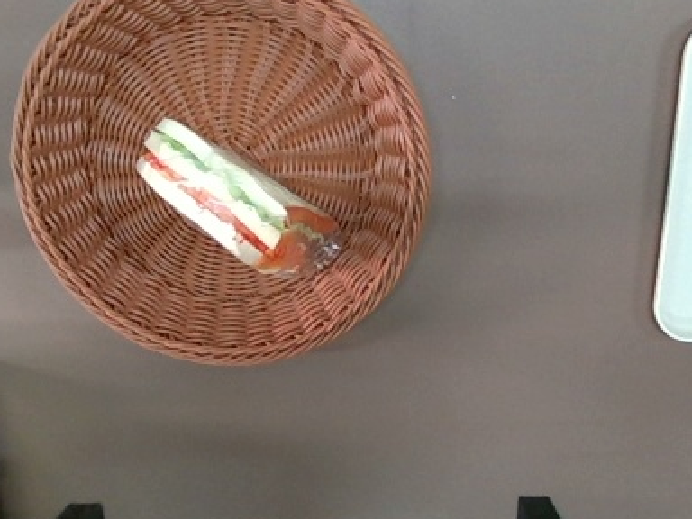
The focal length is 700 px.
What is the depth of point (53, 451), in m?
0.615
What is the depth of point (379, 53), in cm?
47.6
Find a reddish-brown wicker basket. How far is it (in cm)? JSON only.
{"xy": [63, 226], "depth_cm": 51.8}
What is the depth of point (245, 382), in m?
0.600
